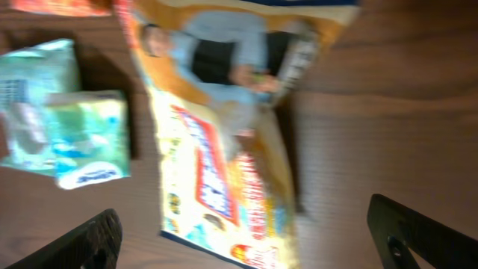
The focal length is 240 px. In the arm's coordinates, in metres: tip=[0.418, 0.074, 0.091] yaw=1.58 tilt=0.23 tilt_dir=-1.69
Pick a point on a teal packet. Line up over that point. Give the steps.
Teal packet: at (87, 131)
Going straight down, the gripper lands at: (267, 129)
Error right in the image ≈ -0.130 m
Error up in the image ≈ 0.000 m
Image right, in the arm's axes = (cos(yaw), sin(yaw)) = (cos(1.58), sin(1.58)) = (-0.009, 1.000)
Image up, in the arm's axes = (-sin(yaw), cos(yaw)) = (-1.000, -0.009)
Move = error right × image right + error up × image up = -0.130 × (-0.009, 1.000) + 0.000 × (-1.000, -0.009) = (0.001, -0.130) m
New position = tip + move = (0.418, 0.074) + (0.001, -0.130) = (0.419, -0.056) m
Distance to move = √(0.001² + (-0.130)²) = 0.130 m
Lined up before moving (within 0.02 m)? 0.130 ≥ 0.02, so no
